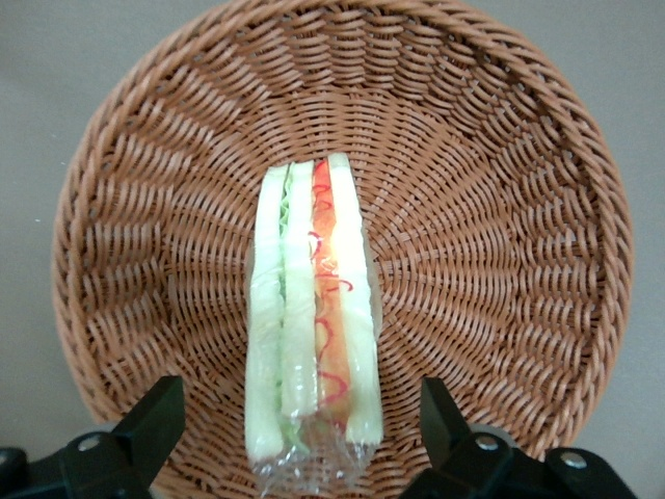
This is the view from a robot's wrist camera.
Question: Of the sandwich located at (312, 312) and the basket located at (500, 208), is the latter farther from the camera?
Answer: yes

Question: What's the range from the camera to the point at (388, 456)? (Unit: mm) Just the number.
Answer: 244

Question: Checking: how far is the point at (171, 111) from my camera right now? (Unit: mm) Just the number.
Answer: 208

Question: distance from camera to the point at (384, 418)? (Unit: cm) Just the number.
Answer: 25.2

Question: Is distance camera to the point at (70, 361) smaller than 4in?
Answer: no

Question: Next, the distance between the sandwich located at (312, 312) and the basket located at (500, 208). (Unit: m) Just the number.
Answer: 0.152

